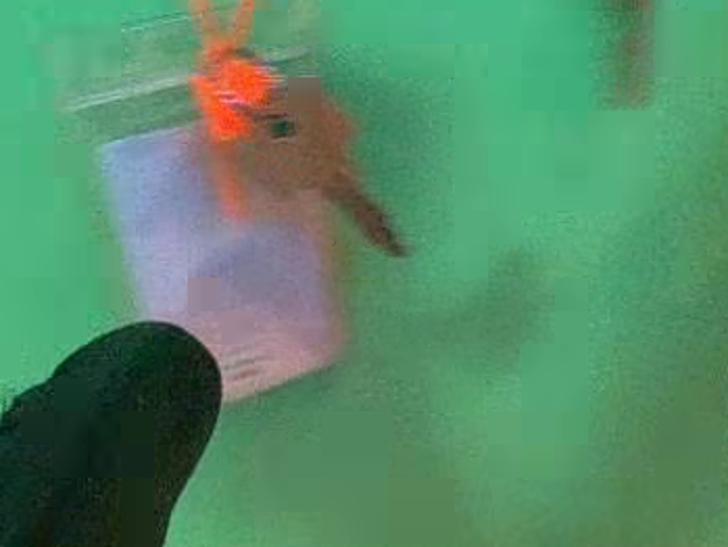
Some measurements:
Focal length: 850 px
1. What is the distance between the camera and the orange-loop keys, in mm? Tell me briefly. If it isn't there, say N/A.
From where the picture was taken, the orange-loop keys is about 187mm away.
